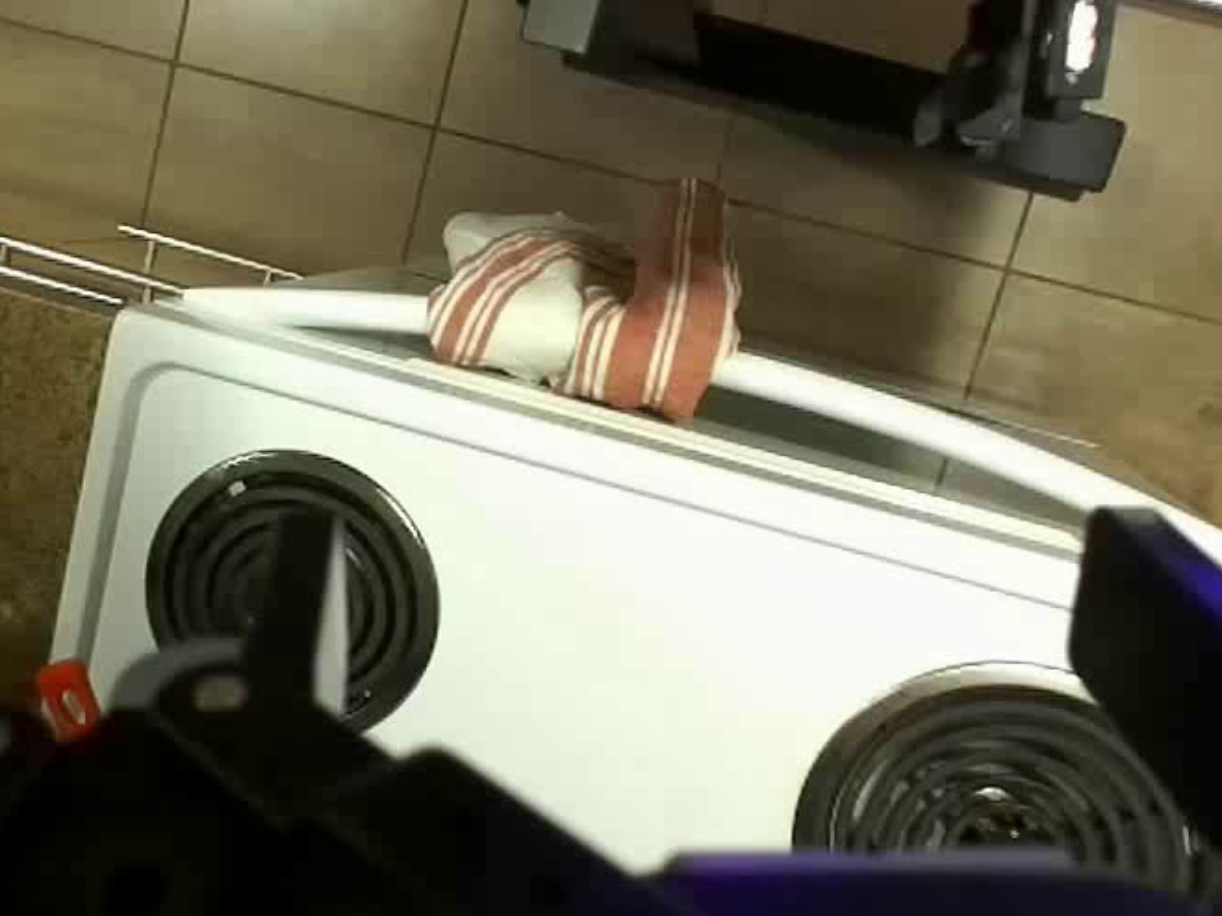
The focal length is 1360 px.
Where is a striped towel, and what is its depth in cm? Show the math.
Location: (559, 312)
Opposite edges: (431, 340), (738, 291)
Apparent span = √((738 - 431)² + (340 - 291)²) = 311 px
Physical span ≈ 20.1 cm
Depth = focal length · physical span / apparent span = 1360 · 20.1 / 311 = 87.9 cm
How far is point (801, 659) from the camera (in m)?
0.789
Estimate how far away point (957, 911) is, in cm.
9.2
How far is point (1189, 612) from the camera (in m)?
0.136
